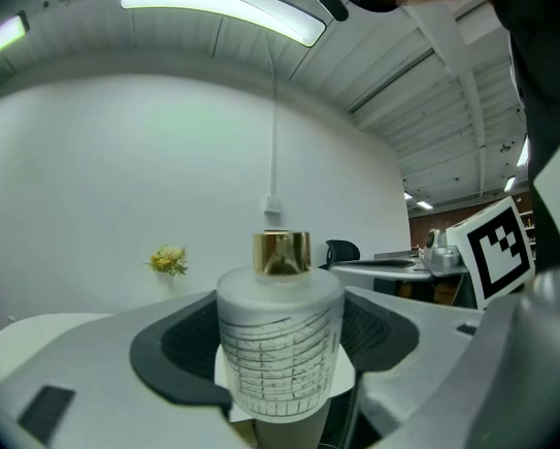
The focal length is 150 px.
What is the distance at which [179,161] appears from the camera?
0.676 m

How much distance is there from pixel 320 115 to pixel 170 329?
1592 millimetres

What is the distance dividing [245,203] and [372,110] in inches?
68.22

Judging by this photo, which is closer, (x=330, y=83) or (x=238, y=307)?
(x=238, y=307)

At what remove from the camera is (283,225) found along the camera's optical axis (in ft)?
2.901

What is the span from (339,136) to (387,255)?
3.757 ft

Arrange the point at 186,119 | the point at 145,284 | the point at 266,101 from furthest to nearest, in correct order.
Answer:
the point at 266,101 → the point at 186,119 → the point at 145,284

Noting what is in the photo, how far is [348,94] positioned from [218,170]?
1646 mm

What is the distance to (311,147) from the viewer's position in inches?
42.42

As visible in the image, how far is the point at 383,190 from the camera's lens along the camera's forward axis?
57.15 inches

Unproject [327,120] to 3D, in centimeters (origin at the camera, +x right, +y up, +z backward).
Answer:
(43.8, 95.7, -122.8)

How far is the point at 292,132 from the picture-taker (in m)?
1.013

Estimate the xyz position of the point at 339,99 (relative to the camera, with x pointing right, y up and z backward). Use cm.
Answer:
(67.2, 139.2, -138.0)

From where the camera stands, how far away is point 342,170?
1.189m

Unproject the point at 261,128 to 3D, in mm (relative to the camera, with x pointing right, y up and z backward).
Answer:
(-122, 623, -905)

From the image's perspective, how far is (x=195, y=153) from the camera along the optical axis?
71.4cm

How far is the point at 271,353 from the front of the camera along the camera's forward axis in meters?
0.058

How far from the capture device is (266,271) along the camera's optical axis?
72mm

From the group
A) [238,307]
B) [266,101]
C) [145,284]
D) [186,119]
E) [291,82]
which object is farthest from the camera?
[291,82]

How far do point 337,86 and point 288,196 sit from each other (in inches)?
55.12

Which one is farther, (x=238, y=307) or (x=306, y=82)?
(x=306, y=82)

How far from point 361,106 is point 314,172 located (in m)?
1.291
